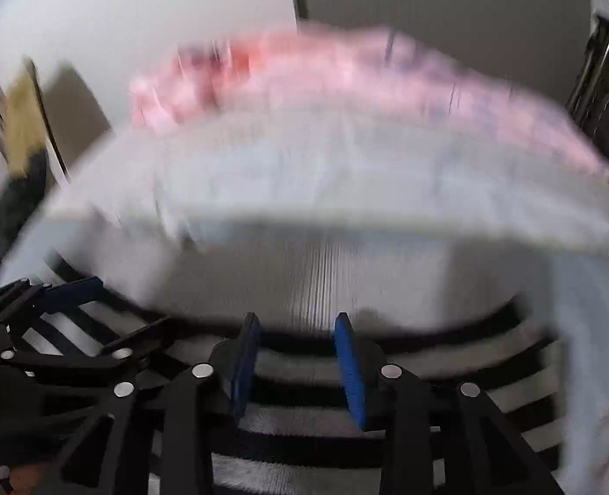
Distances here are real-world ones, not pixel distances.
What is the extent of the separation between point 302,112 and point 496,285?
315 mm

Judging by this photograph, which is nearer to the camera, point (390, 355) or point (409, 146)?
point (390, 355)

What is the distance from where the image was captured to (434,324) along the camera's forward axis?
0.140 metres

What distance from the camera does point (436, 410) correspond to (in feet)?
0.203

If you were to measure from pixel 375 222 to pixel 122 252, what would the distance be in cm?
20.6

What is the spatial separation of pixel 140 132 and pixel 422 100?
49.8 centimetres

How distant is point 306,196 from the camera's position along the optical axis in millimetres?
229

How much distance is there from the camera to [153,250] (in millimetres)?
202

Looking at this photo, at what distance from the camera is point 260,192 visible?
0.792ft

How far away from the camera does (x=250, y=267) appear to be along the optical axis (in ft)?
0.598

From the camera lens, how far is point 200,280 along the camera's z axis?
0.587 feet

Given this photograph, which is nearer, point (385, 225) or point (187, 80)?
point (385, 225)

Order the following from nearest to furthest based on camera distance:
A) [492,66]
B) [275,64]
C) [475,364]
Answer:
[475,364] → [275,64] → [492,66]

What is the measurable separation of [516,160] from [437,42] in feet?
1.361

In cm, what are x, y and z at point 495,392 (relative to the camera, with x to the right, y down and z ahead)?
(10.5, 7.8, 10.4)

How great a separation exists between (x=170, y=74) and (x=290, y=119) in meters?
0.281

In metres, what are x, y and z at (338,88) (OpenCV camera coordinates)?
(0.049, -0.224, 0.331)

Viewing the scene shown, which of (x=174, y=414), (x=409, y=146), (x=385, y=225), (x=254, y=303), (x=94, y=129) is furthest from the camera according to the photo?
(x=94, y=129)

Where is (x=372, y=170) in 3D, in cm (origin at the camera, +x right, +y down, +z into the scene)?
(6.4, -7.3, 24.1)

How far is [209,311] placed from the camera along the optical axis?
0.527 ft

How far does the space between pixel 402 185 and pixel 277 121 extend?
19.8 cm

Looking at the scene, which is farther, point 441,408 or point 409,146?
point 409,146

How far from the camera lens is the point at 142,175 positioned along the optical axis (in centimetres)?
30.8
